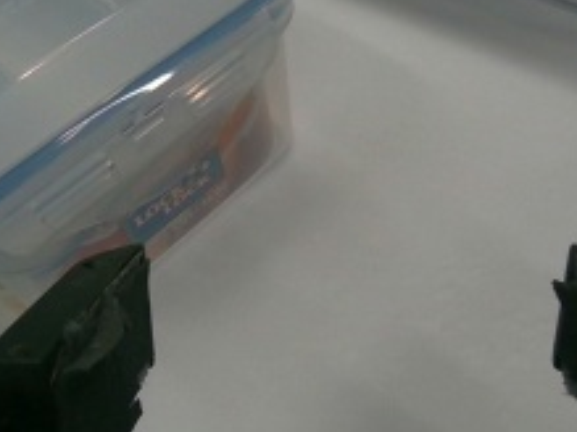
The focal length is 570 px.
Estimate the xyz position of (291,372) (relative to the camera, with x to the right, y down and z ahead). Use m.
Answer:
(0.001, 0.045, 0.163)

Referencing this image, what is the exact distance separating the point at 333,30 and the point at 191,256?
115 millimetres

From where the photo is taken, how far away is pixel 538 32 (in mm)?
225

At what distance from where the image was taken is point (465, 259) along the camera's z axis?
176 mm

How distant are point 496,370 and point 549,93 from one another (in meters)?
0.108

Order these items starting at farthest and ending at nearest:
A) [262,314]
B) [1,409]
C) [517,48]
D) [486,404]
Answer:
[517,48]
[262,314]
[486,404]
[1,409]

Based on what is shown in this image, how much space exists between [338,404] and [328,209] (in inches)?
2.56

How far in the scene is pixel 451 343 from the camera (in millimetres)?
162

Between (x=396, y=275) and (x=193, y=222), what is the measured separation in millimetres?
68

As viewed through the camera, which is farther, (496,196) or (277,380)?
(496,196)

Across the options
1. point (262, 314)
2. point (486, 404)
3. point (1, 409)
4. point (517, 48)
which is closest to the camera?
point (1, 409)

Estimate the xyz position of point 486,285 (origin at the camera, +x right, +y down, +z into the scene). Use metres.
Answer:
(0.060, 0.021, 0.171)

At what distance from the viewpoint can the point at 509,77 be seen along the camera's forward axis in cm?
21.4

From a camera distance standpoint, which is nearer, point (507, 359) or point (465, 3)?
point (507, 359)

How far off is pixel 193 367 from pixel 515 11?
0.611 feet

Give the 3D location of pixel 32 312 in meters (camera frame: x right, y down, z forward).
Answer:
(-0.035, 0.013, 0.078)

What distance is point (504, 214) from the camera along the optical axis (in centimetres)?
18.3

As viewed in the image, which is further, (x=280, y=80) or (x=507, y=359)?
(x=280, y=80)

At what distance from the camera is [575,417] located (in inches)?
5.83

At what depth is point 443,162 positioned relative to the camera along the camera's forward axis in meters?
0.197

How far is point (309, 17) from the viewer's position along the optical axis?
9.64 inches

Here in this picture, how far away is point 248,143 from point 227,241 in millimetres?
33

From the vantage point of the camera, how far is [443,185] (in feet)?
0.630
